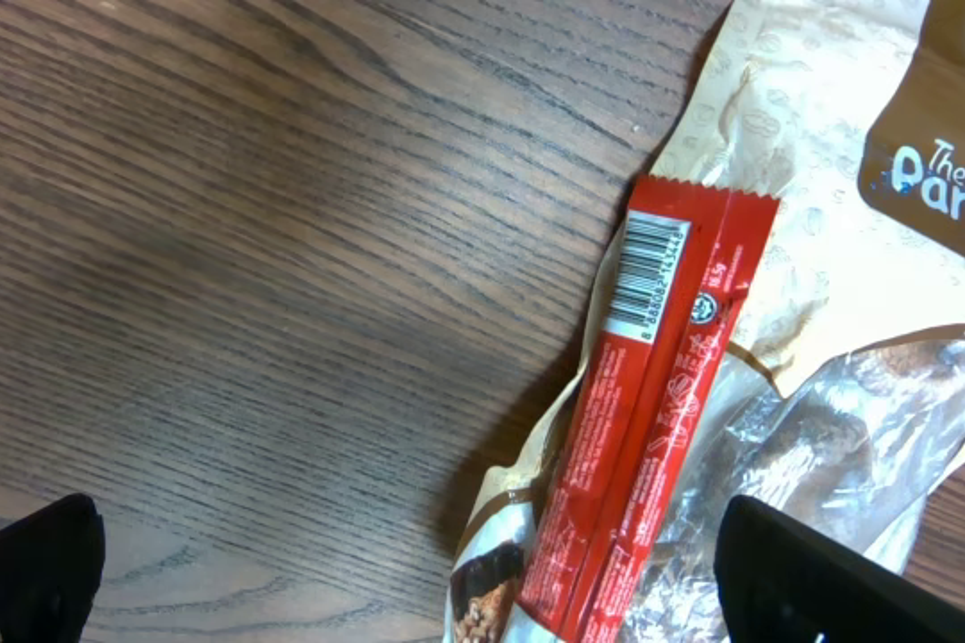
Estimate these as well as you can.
(1) which way do i move the gripper sideways to get away from the red bar wrapper at (696, 231)?
A. right
B. left
Solution: B
(2) To line up with the barcode at (656, 233), should the gripper head left or head right?
A. left
B. right
Solution: B
(3) Would the gripper's fingertips be short of the red bar wrapper at (696, 231) after a 50 millimetres push forward?
A. No
B. Yes
Solution: B
